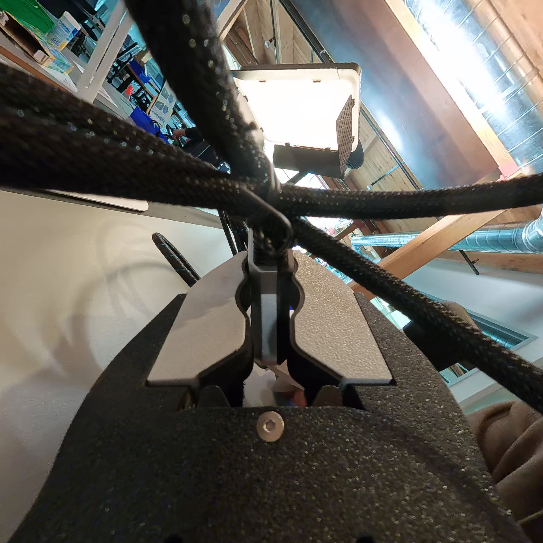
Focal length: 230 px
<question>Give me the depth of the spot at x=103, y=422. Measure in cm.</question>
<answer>approximately 5.4 cm</answer>
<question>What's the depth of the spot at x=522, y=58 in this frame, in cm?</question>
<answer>approximately 121.7 cm</answer>
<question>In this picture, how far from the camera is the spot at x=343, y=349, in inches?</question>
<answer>approximately 2.8 in</answer>
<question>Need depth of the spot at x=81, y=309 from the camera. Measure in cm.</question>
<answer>approximately 13.3 cm</answer>
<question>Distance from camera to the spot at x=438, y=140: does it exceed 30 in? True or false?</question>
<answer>true</answer>
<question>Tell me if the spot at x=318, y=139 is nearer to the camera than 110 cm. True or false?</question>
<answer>true</answer>
